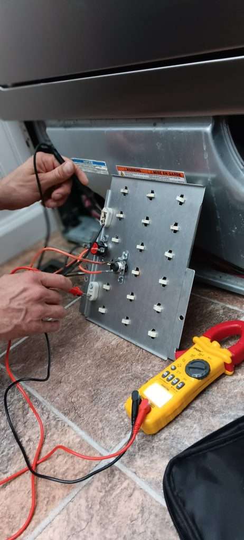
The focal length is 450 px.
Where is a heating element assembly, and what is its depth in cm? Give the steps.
Pixel: (146, 262)
Endpoints: (137, 344), (155, 181)
Apparent size = √((155 − 137)² + (344 − 181)²) = 164 px
Actual size ≈ 26.1 cm
Depth = focal length × actual size ÷ apparent size = 450 × 26.1 ÷ 164 = 71.6 cm
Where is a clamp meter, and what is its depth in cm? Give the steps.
Pixel: (182, 382)
Endpoints: (142, 424), (225, 323)
Apparent size = √((225 − 142)² + (424 − 323)²) = 131 px
Actual size ≈ 17.4 cm
Depth = focal length × actual size ÷ apparent size = 450 × 17.4 ÷ 131 = 59.8 cm
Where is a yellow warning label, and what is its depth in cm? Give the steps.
Pixel: (151, 174)
Endpoints: (116, 170), (185, 177)
Apparent size = √((185 − 116)² + (177 − 170)²) = 69 px
Actual size ≈ 11.2 cm
Depth = focal length × actual size ÷ apparent size = 450 × 11.2 ÷ 69 = 73.0 cm
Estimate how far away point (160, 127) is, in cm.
68.0
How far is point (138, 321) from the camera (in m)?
0.717
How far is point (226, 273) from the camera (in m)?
0.785
